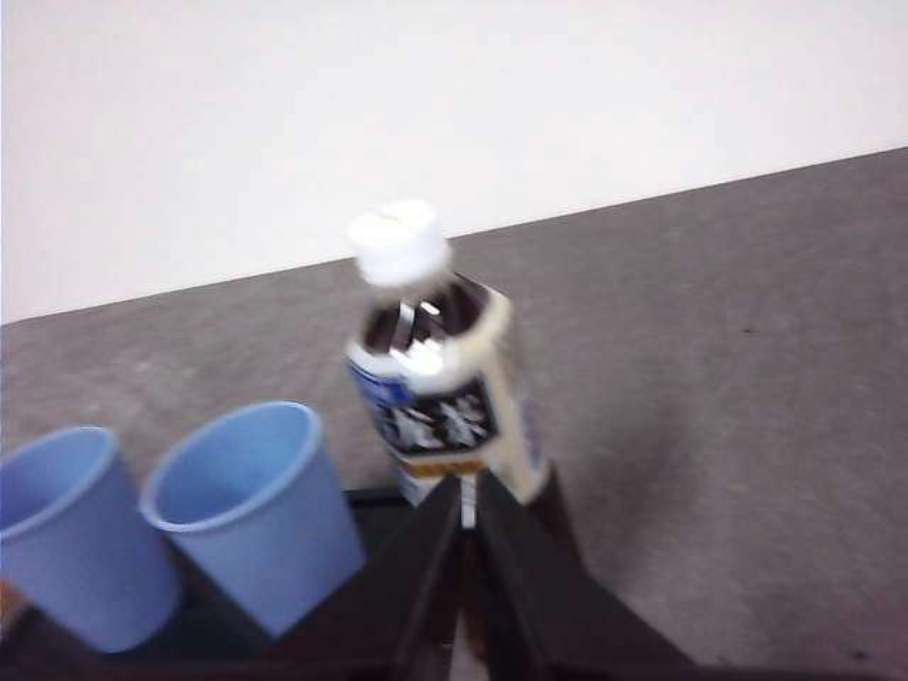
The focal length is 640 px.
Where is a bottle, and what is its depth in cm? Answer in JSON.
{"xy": [436, 368], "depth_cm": 21.4}
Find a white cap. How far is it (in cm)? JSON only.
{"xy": [402, 247], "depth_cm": 21.3}
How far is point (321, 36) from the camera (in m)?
0.661
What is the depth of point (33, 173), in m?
0.784
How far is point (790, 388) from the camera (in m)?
0.395
